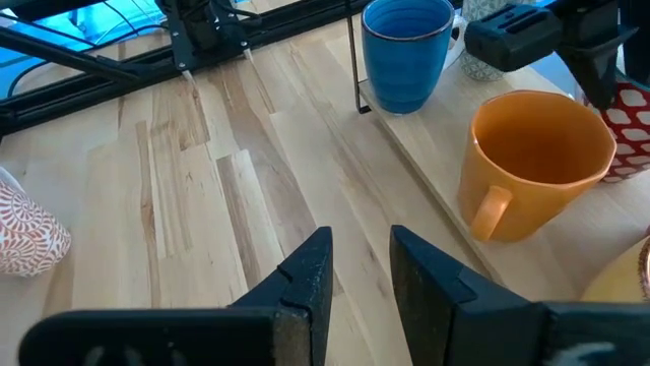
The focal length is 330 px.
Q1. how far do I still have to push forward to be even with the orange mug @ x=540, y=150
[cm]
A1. Approx. 16.4 cm.

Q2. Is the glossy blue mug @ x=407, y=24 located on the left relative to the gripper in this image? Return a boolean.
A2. False

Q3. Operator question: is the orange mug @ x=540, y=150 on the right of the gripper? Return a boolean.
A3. True

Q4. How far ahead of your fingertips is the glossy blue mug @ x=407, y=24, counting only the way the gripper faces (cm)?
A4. Approx. 29.1 cm.

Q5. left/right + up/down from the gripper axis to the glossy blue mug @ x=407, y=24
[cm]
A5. Right: 7.0 cm, then up: 9.0 cm.

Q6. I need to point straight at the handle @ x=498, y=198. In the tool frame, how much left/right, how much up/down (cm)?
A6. Right: 9.7 cm, then down: 2.8 cm.

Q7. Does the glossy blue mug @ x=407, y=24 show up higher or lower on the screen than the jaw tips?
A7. Higher.

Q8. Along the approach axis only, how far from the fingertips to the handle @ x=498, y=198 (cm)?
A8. Approx. 9.9 cm.

